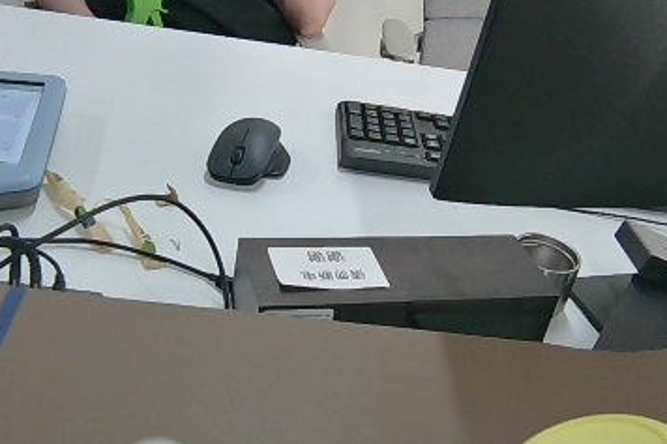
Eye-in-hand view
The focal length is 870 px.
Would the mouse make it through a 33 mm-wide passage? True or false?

false

